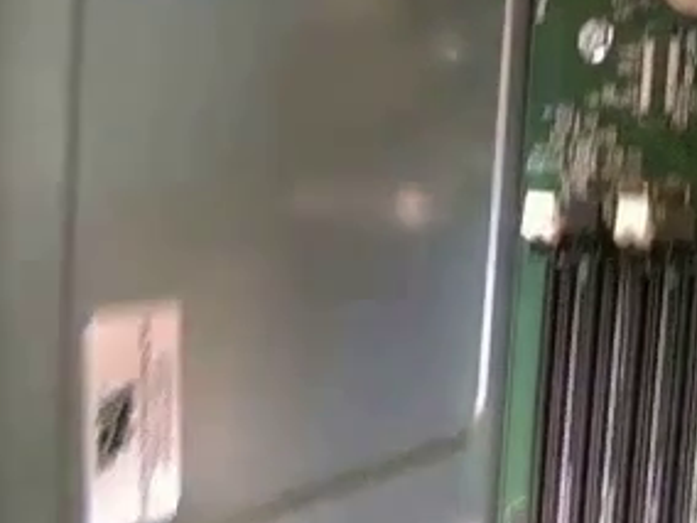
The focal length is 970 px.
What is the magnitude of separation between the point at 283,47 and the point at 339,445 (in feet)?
0.23

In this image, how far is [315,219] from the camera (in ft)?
0.54

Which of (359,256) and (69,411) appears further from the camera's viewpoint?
(359,256)

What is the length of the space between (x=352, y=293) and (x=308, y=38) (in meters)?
0.04

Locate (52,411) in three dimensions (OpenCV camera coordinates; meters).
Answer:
(-0.035, 0.018, 0.123)

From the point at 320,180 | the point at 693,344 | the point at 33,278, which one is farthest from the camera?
the point at 693,344

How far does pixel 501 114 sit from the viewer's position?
21.7 centimetres

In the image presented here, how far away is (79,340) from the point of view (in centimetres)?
12.5

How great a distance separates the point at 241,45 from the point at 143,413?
0.179 feet

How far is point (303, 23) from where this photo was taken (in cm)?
15.8

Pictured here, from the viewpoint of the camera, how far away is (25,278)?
118 mm

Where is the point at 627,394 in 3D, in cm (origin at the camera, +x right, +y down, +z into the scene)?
(6.1, 2.9, 20.5)

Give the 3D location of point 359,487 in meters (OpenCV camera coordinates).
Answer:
(0.002, 0.043, 0.183)

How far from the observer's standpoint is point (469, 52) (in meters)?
0.20

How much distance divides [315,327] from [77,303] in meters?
0.05

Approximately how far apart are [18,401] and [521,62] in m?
0.14

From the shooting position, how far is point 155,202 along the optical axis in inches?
5.30

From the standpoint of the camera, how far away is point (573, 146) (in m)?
0.21

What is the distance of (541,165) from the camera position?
21.8 centimetres

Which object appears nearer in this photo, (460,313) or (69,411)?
(69,411)

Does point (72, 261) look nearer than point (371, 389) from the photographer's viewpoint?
Yes

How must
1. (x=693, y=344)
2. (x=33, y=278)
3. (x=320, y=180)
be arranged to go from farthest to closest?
(x=693, y=344) > (x=320, y=180) > (x=33, y=278)

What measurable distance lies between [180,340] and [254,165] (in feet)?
0.10
